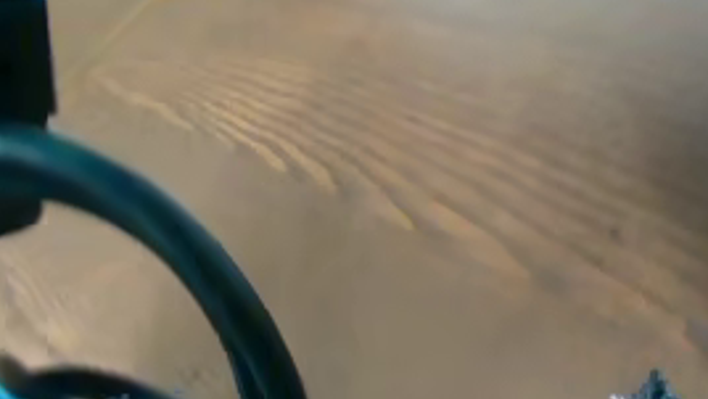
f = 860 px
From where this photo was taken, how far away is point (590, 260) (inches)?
14.9 in
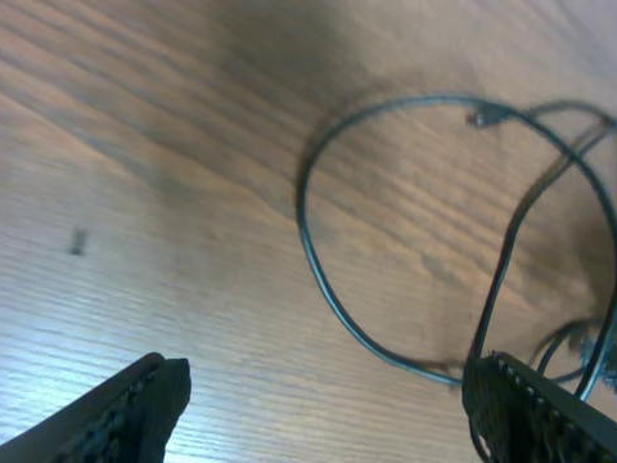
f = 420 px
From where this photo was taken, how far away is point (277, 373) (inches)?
8.8 in
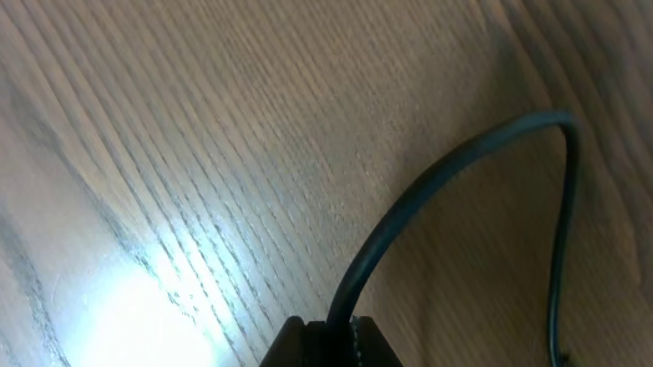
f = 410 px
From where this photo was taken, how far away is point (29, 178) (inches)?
7.2 in
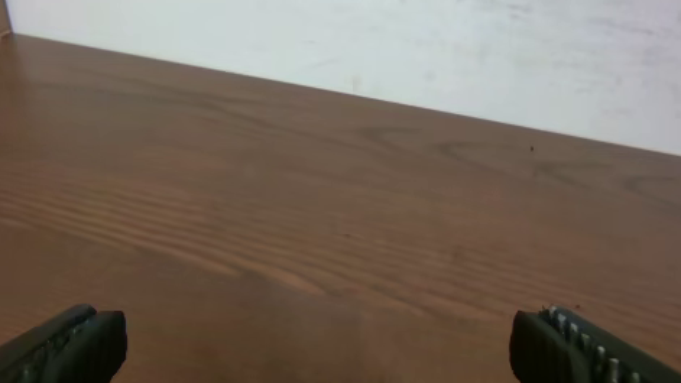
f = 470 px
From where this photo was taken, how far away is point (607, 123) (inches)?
23.3 in
